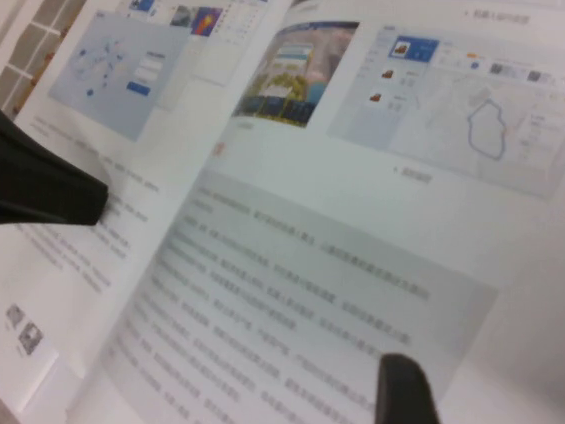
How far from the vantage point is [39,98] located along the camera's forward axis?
405mm

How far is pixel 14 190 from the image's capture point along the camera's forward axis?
0.952 ft

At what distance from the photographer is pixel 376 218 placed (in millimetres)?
195

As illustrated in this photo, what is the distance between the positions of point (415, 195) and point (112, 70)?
0.767 feet

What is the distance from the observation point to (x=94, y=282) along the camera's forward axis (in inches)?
11.85

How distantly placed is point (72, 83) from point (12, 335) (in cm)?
15.9

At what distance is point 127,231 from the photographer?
0.990 feet

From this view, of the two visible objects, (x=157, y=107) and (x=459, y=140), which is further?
(x=157, y=107)

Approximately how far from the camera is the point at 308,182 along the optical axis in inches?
8.43

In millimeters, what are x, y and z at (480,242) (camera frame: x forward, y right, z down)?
(176, 57, 9)

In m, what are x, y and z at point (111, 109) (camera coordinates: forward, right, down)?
(0.346, -0.097, -0.058)

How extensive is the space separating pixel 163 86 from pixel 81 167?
6.7cm

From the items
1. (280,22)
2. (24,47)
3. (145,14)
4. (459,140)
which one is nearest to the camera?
(459,140)

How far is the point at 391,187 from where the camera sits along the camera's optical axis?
19.7cm

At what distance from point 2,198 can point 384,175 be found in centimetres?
18.8

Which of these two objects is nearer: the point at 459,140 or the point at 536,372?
the point at 536,372

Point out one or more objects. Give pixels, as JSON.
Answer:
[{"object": "page", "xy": [305, 313]}]

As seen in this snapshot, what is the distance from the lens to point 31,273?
33.1 cm
